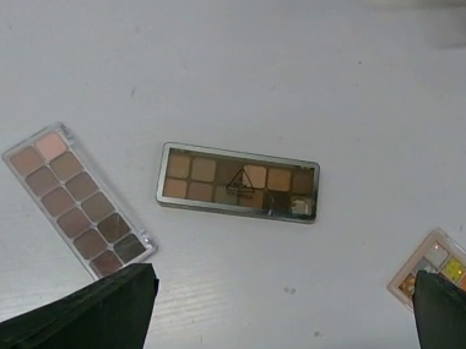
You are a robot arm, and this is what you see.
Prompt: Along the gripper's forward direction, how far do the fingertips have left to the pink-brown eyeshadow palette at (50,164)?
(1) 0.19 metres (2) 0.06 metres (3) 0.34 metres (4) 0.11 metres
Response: (1) 0.19 metres

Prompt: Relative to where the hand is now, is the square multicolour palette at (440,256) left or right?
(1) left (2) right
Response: (2) right

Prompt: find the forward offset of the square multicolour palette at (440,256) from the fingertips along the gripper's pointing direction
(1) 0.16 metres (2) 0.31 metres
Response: (1) 0.16 metres

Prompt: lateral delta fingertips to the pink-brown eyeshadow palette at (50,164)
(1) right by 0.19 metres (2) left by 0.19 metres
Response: (2) left by 0.19 metres

